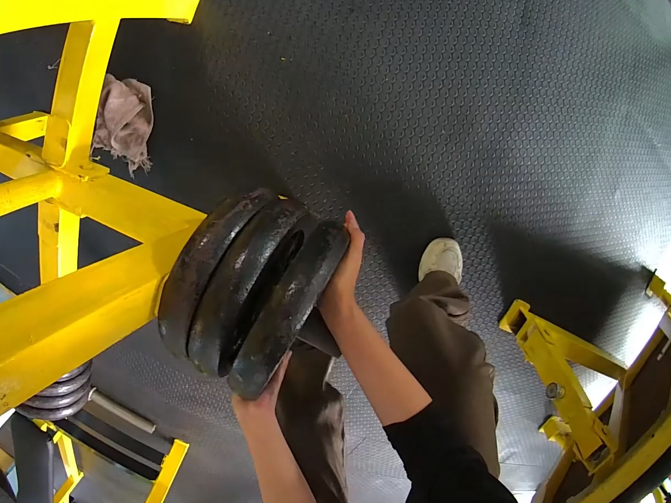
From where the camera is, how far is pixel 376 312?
0.839 metres

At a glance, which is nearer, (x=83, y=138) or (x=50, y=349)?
(x=50, y=349)

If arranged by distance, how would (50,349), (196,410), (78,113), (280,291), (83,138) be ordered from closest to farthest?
1. (50,349)
2. (280,291)
3. (78,113)
4. (83,138)
5. (196,410)

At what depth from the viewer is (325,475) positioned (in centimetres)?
40.2

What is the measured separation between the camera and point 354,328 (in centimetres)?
36.0

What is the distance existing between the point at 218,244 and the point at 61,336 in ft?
0.573

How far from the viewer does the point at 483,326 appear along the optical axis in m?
0.863

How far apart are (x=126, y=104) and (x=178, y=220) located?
1.405 feet

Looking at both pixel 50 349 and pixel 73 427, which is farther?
pixel 73 427

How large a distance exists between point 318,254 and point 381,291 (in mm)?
507

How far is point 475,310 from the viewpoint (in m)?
0.843

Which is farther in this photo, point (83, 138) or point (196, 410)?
point (196, 410)

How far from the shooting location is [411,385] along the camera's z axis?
34.0 centimetres

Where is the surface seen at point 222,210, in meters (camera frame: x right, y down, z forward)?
(-0.117, -0.043, 0.336)

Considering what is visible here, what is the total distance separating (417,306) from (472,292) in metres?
0.298

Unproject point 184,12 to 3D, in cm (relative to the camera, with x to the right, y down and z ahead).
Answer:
(-29.9, -53.6, 55.1)

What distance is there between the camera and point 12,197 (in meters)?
0.315

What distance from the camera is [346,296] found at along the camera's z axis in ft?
1.219

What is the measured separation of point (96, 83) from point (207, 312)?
0.422m

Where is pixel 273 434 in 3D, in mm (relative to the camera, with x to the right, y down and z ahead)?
(-64, 216, 353)

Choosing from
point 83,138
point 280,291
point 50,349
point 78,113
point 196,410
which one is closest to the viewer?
point 50,349

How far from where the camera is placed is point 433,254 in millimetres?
733

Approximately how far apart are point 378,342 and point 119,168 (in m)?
0.739
